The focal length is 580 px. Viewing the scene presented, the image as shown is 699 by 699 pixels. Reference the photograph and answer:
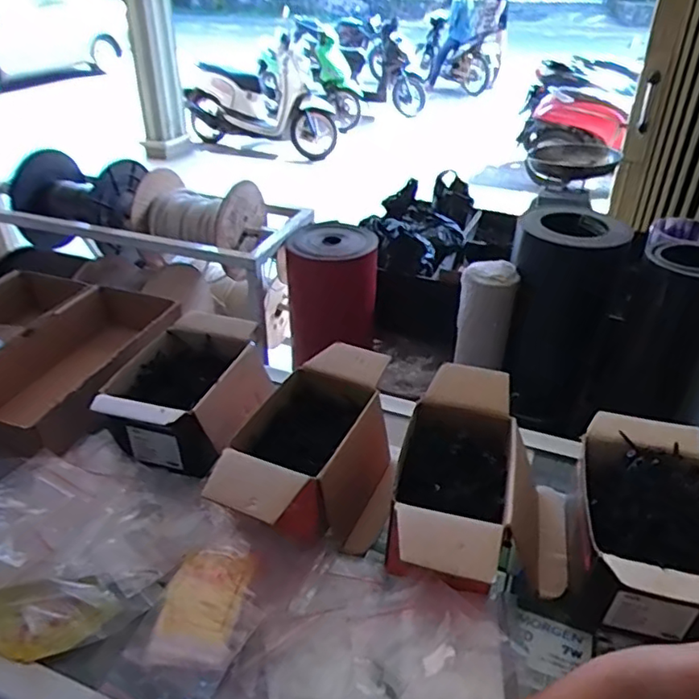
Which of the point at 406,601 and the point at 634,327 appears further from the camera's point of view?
the point at 634,327

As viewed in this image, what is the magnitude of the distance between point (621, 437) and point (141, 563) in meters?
0.387

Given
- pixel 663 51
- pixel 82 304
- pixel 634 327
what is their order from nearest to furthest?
pixel 82 304 → pixel 634 327 → pixel 663 51

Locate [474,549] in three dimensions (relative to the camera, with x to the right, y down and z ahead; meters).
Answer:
(0.080, 0.128, 0.373)

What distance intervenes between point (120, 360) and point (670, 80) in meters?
2.031

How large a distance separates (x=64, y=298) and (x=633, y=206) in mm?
2036

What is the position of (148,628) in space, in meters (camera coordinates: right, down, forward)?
(-0.139, 0.193, 0.403)

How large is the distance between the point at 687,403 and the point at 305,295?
3.027ft

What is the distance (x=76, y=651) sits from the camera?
1.331 ft

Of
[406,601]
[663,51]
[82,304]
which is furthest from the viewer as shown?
[663,51]

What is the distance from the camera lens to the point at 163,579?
16.98 inches

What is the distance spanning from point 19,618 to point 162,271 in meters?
1.240

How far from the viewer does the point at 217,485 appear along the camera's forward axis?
0.427 meters

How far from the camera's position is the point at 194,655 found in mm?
389

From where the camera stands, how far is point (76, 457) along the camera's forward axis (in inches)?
20.98

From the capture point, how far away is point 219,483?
42.9 centimetres

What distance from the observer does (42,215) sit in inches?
73.66

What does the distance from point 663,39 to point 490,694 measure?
210.0 cm

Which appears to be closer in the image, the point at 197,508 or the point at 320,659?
the point at 320,659

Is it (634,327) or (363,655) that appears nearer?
(363,655)

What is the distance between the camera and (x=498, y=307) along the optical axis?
1.280 metres

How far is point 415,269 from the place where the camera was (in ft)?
5.763

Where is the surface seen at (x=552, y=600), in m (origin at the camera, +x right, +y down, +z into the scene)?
(0.150, 0.186, 0.432)
